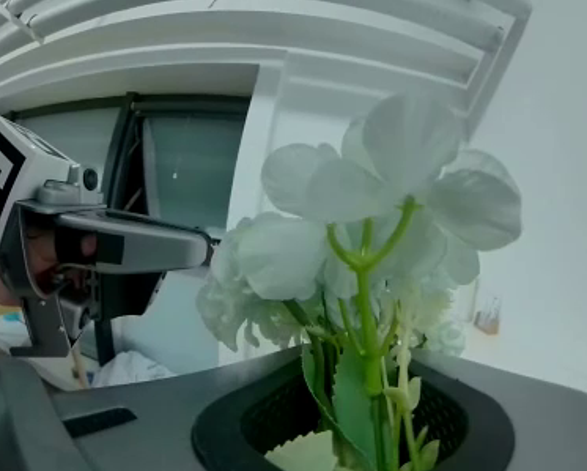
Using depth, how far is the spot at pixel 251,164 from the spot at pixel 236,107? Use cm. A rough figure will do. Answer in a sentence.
From the spot at pixel 251,164 to the spot at pixel 236,107 it is 52cm.
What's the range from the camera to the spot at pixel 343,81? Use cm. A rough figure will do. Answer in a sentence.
Judging by eye, the spot at pixel 343,81 is 94cm from the camera.
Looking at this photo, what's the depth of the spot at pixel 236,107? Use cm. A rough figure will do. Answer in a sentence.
The spot at pixel 236,107 is at a depth of 122cm.
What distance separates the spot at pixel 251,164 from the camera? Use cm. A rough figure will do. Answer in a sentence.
From the lens, the spot at pixel 251,164 is about 94cm away.
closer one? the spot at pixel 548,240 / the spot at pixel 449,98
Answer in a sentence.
From the camera's viewpoint, the closer of the spot at pixel 548,240 and the spot at pixel 449,98 is the spot at pixel 548,240.
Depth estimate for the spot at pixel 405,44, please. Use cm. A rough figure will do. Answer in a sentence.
The depth at the spot at pixel 405,44 is 83cm.
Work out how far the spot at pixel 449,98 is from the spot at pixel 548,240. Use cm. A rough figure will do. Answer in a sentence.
As the crow flies, the spot at pixel 449,98 to the spot at pixel 548,240 is 85cm.
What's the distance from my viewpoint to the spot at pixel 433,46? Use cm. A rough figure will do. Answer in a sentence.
Relative to the camera, the spot at pixel 433,46 sits at a depth of 78cm.
